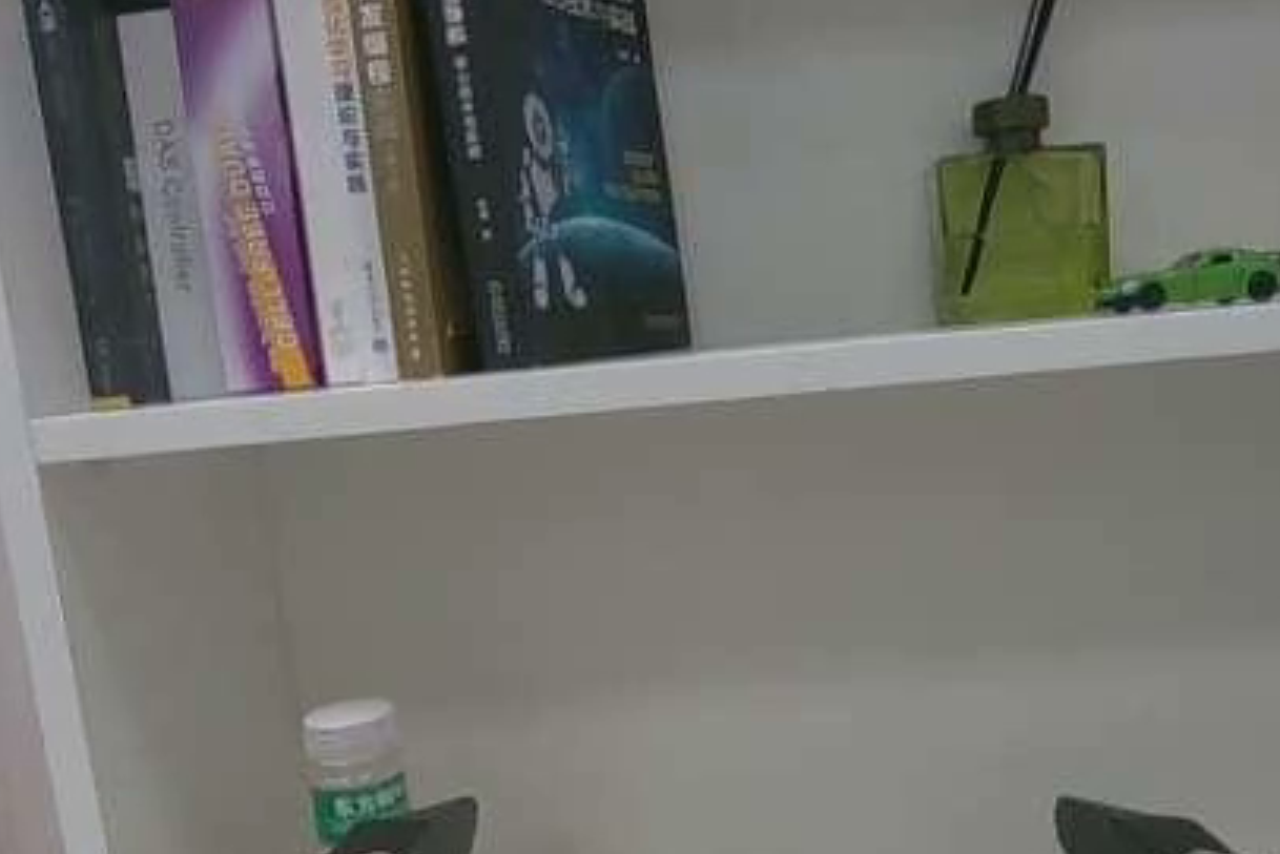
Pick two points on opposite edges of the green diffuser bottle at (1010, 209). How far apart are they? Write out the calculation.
Physical size ≈ 8.9 cm
Edge pixels: (937, 209), (1108, 209)
Apparent size = 1108 - 937 = 171 px
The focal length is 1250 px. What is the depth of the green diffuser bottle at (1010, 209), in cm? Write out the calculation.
Distance = focal length · physical size / apparent size = 1250 · 8.9 / 171 = 65.1 cm
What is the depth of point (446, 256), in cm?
52.5
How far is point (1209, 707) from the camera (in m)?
0.74
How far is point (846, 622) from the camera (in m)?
0.74
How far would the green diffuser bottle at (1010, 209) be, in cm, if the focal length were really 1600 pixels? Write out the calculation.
Distance = focal length · physical size / apparent size = 1600 · 8.9 / 171 = 83.3 cm
